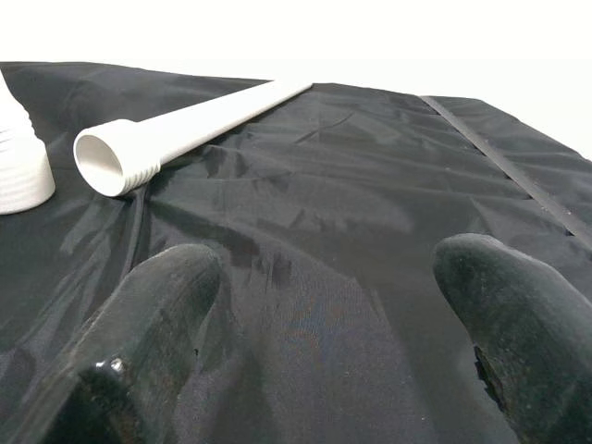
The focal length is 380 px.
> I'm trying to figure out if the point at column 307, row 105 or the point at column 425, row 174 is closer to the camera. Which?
The point at column 425, row 174.
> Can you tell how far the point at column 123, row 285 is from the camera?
About 2.9 in.
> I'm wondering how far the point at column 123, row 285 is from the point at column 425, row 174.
About 12.2 in.
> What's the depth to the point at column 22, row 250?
About 9.1 in.
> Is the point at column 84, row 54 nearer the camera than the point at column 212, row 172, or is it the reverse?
The point at column 212, row 172.
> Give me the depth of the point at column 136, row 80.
About 19.9 in.
